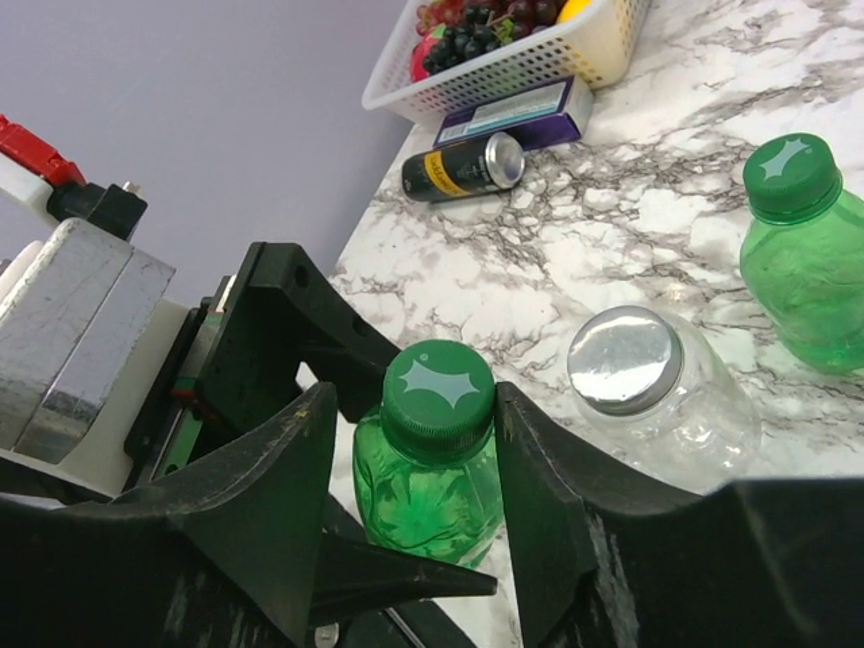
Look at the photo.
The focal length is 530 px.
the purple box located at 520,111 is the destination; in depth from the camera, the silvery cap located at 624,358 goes farther
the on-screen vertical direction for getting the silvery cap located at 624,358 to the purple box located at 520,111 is up
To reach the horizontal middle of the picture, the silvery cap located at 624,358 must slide left.
